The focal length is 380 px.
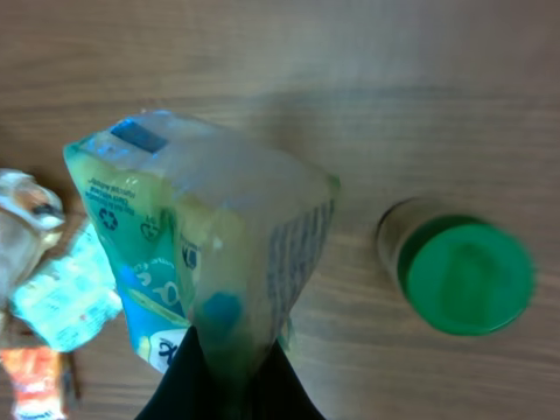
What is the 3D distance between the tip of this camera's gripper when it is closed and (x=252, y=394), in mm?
22

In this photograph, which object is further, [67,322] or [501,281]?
[67,322]

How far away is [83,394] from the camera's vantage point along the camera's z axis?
34.3 centimetres

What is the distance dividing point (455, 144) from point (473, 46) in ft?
0.216

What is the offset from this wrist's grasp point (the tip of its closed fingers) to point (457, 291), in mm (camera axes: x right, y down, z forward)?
(94, 4, 96)

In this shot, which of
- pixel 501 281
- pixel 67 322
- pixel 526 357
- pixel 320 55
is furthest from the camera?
pixel 526 357

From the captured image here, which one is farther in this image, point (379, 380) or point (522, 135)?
point (379, 380)

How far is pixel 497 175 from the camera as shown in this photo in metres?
0.286

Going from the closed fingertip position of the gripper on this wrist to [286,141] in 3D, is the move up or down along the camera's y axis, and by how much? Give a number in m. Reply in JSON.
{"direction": "up", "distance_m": 0.086}

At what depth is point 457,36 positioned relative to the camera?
0.267m

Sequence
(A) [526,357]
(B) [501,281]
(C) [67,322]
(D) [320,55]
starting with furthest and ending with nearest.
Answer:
1. (A) [526,357]
2. (C) [67,322]
3. (D) [320,55]
4. (B) [501,281]

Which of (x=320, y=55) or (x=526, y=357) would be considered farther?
(x=526, y=357)

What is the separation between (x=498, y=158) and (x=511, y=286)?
129 mm

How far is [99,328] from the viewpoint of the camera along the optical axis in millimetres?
299

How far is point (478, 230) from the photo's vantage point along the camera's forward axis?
18.8 cm

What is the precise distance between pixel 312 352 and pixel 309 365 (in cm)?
1.2

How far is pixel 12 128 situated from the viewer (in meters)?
0.291

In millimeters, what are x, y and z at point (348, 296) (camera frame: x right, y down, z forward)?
(54, 70, 310)

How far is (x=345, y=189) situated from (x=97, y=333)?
252 millimetres

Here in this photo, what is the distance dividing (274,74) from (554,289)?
0.862ft

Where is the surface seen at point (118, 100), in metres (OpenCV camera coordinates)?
(-0.126, -0.085, 0.284)

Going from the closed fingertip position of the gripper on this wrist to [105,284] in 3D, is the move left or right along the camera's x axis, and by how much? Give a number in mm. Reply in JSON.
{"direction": "left", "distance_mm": 131}

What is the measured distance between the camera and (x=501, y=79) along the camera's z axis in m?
0.272

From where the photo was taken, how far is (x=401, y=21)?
266 mm

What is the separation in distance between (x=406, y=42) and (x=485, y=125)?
8.0cm

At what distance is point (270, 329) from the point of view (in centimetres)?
6.6

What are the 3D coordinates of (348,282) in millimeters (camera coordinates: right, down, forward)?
(53, 58, 308)
